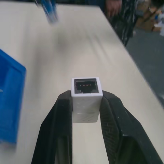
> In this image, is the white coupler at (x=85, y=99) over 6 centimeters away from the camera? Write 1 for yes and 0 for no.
1
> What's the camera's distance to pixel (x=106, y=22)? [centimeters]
Roughly 49.5 centimeters
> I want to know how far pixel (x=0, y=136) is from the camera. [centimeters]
Roughly 12.6 centimeters
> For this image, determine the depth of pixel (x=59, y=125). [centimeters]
Roughly 6.3 centimeters
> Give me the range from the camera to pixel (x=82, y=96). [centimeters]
Roughly 8.5 centimeters
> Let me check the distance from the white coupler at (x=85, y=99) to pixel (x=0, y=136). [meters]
Roughly 0.100 meters
